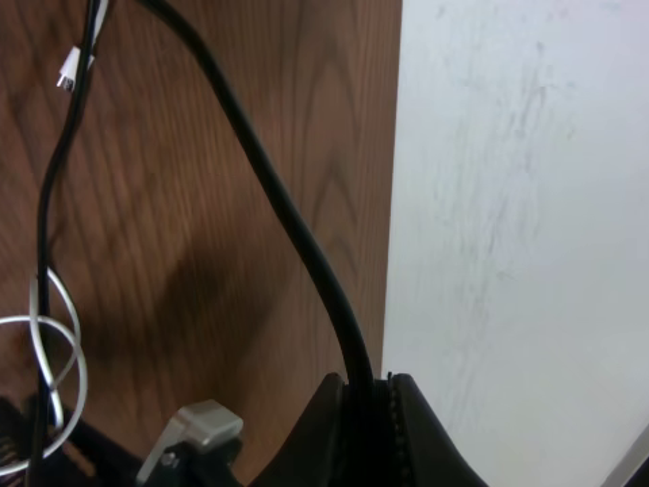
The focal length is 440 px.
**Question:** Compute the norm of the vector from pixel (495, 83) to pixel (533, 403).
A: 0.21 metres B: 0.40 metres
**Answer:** B

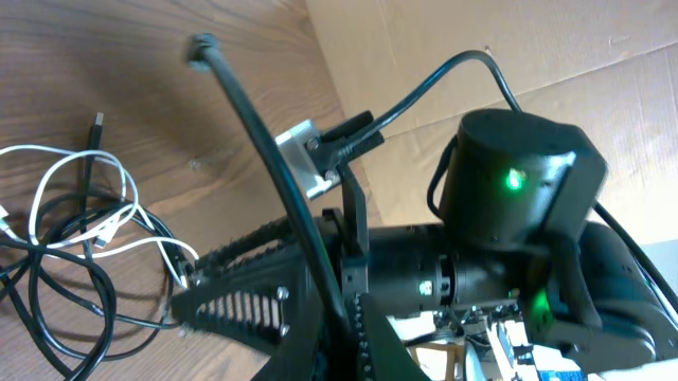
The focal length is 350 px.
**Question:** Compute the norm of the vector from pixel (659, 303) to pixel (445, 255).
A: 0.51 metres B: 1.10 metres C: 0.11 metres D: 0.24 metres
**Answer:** C

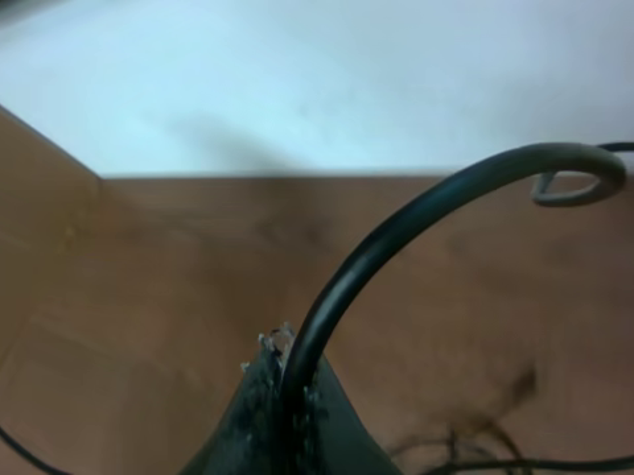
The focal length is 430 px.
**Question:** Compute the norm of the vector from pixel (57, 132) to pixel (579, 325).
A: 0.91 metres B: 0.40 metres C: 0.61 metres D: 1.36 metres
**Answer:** A

